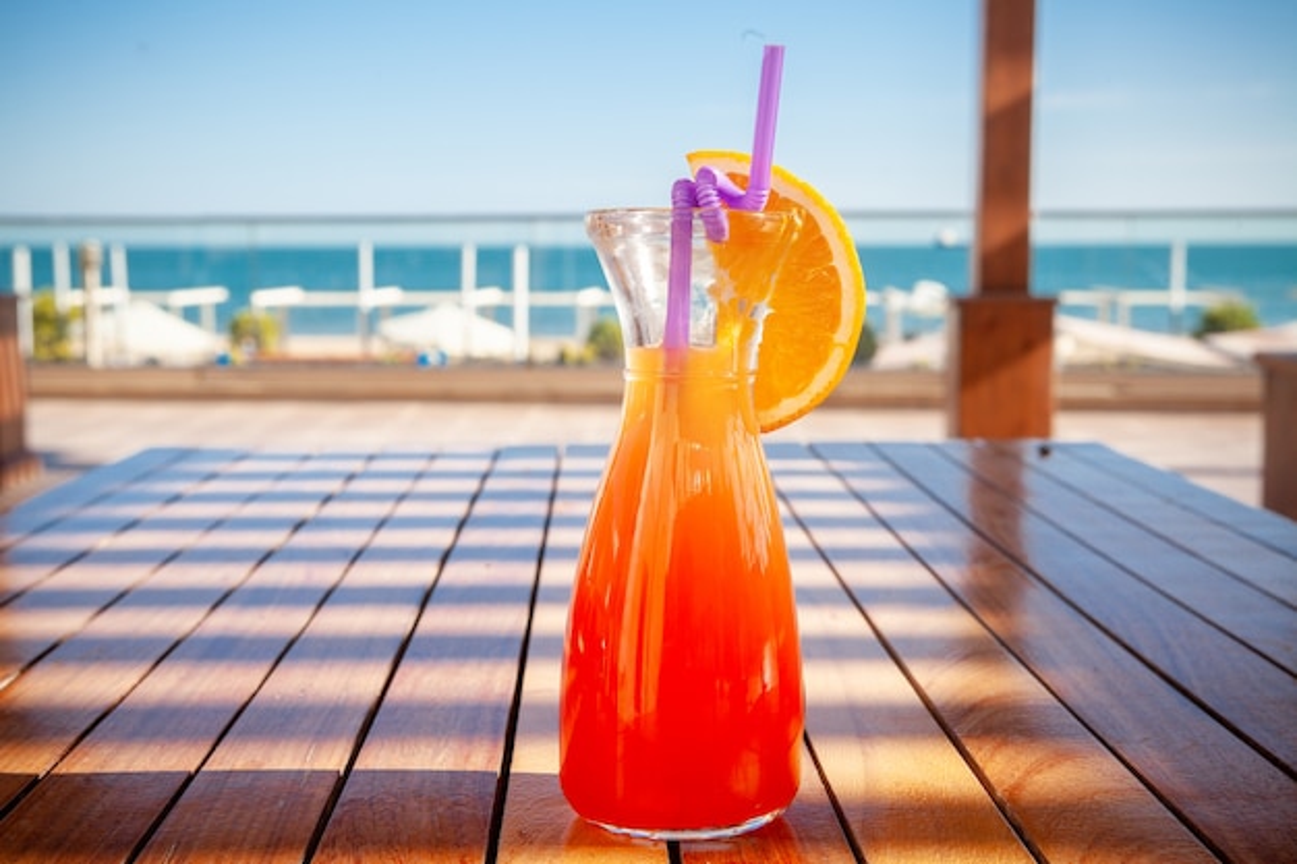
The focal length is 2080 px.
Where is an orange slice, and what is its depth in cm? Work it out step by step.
Location: (802, 299)
Edge pixels: (788, 173), (813, 407)
Size in the image = √((813 - 788)² + (407 - 173)²) = 235 px
Actual size ≈ 6.9 cm
Depth = focal length · actual size / size in the image = 2080 · 6.9 / 235 = 61.1 cm
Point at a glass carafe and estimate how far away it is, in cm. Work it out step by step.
Location: (684, 558)
Edge pixels: (678, 838), (697, 216)
Size in the image = √((697 - 678)² + (838 - 216)²) = 622 px
Actual size ≈ 16.7 cm
Depth = focal length · actual size / size in the image = 2080 · 16.7 / 622 = 55.8 cm
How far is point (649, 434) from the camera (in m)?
0.563
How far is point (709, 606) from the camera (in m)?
0.555
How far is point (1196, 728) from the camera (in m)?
0.677
